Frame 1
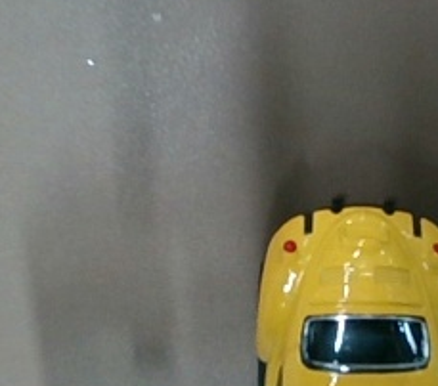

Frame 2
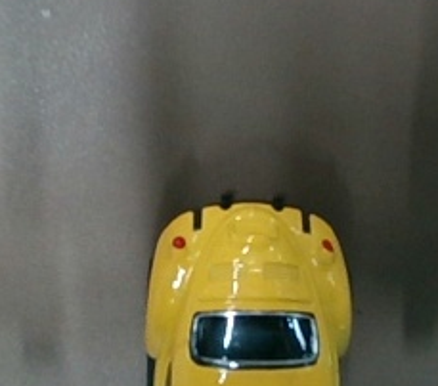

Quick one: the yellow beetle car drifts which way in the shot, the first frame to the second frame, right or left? left
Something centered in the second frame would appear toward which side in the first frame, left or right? right
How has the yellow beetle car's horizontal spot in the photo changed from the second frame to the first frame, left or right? right
